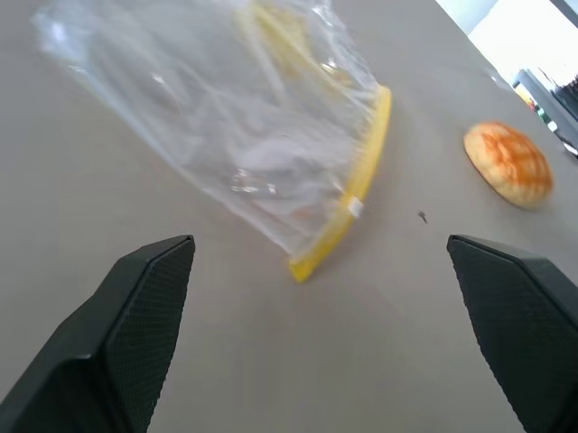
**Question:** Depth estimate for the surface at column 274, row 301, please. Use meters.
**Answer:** About 0.132 meters.

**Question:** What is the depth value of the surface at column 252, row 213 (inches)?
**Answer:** 5.9 inches or so.

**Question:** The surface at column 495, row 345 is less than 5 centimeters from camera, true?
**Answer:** no

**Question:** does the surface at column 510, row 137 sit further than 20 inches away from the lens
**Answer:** no

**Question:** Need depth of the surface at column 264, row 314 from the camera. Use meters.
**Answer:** Around 0.125 meters.

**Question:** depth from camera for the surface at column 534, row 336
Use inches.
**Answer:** The depth is 2.6 inches.

